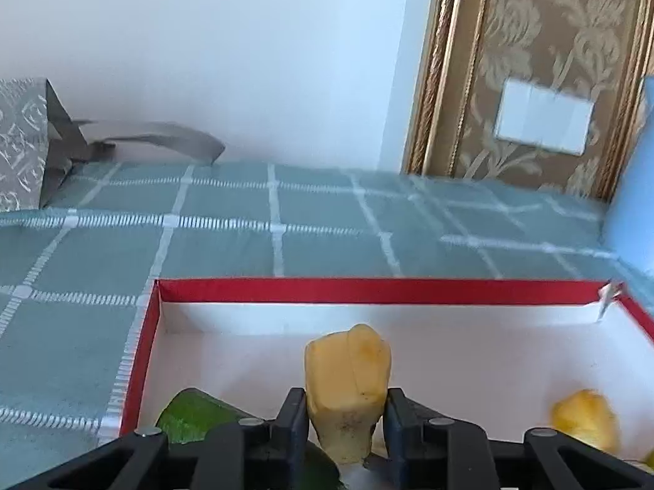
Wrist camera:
gripper aperture needed for the yellow fruit chunk at pixel (348,366)?
approximately 2.4 centimetres

In the real world, how long is the yellow fruit chunk at pixel (348,366)?
approximately 4.3 centimetres

How far away does the yellow fruit chunk at pixel (348,366) sit from the point where this was shot?
approximately 14.1 centimetres

